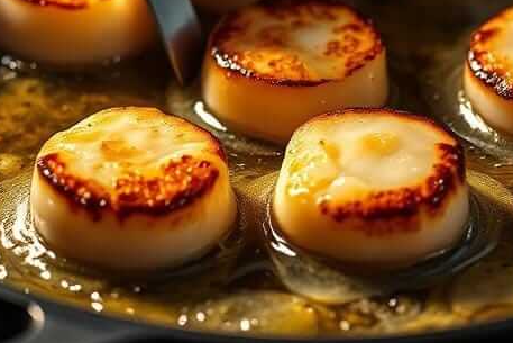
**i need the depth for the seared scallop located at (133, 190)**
The seared scallop located at (133, 190) sits about 47.3 centimeters away.

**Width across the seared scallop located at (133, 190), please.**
Maybe 4.4 centimeters.

